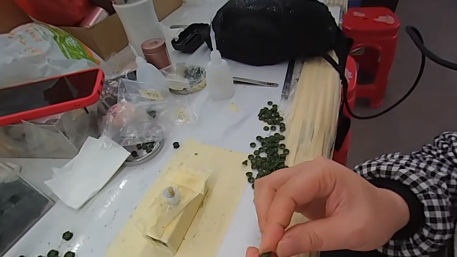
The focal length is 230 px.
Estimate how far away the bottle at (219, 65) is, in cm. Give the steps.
Endpoints: (211, 22), (227, 99)
Actual span: about 12.7 cm
Span in the image = sqrt((227 - 211)^2 + (99 - 22)^2) = 79 px
Depth = focal length * actual span / span in the image = 230 * 12.7 / 79 = 37.0 cm
